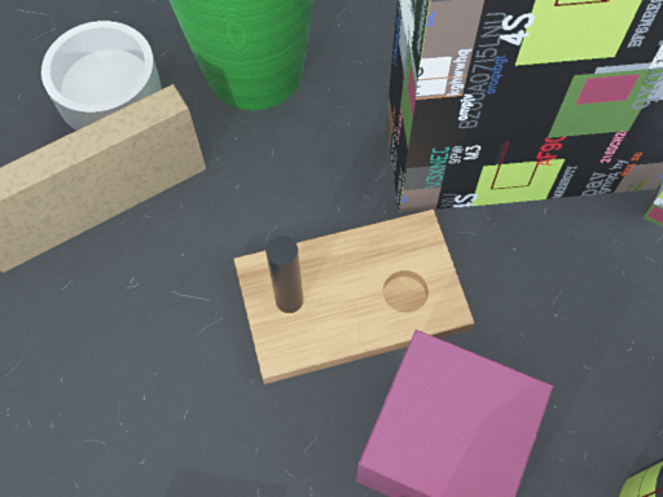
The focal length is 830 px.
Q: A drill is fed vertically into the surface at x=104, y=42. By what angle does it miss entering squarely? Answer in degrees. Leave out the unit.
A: 89
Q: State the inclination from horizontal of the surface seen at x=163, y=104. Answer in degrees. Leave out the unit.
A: 0
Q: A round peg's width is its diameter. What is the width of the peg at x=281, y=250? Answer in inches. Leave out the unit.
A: 0.6
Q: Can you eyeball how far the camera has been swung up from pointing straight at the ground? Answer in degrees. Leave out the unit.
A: 24
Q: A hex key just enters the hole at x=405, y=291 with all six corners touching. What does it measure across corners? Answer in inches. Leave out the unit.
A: 1.0
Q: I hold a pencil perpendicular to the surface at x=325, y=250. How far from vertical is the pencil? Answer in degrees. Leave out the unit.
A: 0
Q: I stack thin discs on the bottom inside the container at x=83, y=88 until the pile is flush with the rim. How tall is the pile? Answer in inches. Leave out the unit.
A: 0.8
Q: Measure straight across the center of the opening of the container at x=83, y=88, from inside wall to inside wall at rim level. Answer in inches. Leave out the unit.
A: 2.3
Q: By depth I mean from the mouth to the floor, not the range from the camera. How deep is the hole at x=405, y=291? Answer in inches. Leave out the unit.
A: 0.4
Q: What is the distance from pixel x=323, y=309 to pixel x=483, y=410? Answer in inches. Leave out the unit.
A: 4.3
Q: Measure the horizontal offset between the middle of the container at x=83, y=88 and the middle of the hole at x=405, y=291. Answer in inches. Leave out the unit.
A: 9.2
